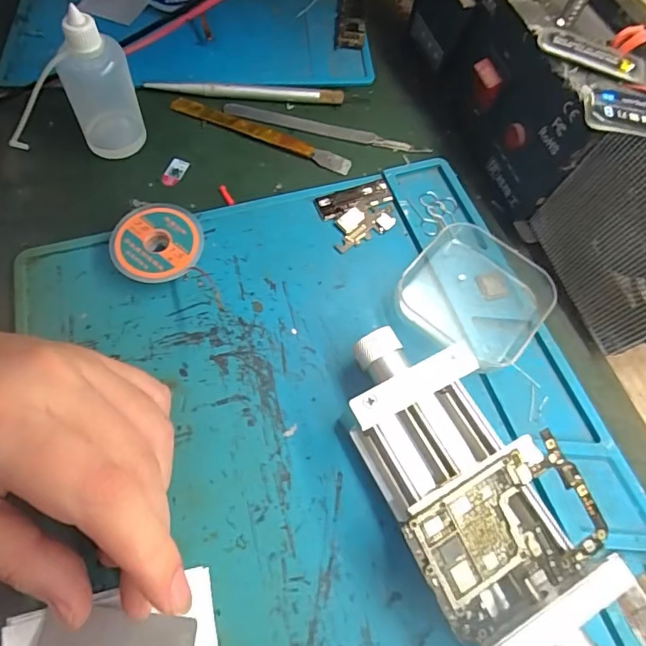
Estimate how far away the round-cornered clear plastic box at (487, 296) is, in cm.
24.0
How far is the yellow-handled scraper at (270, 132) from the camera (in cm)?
29.7
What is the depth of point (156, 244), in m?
0.242
